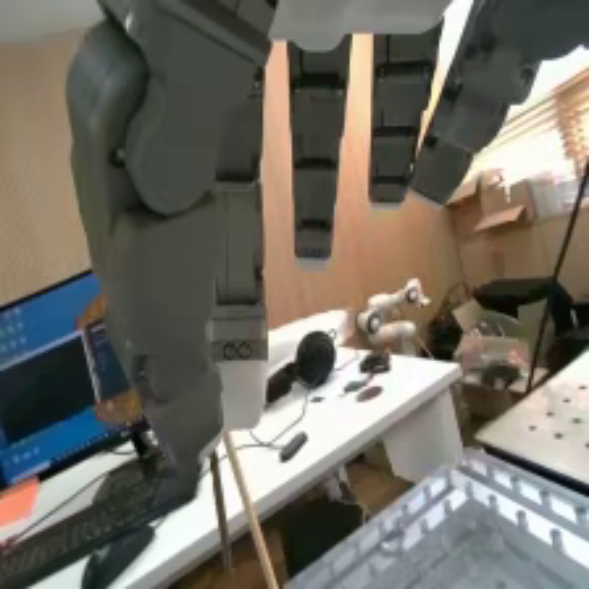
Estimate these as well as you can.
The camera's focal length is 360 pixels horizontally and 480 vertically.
The surface at (569,166) vs the surface at (495,337): is the first one farther from the camera? Yep.
At what distance from the camera does the surface at (398,348) appear, in metres? Leave out the unit. 2.62
I'd like to know the distance between the surface at (495,337) and the surface at (348,495). (in metres) Leave out the unit. 1.48
Can you see whether the surface at (348,495) or the surface at (343,237) is farther from the camera? surface at (343,237)
Quick one: depth of the surface at (195,506), in metres? Leave out the unit. 0.61
Distance of the surface at (337,348) from the lens, in metres? Leave out the unit. 1.14
How far is the surface at (343,237) located from the surface at (195,506), in metres? Leave out the unit. 2.24
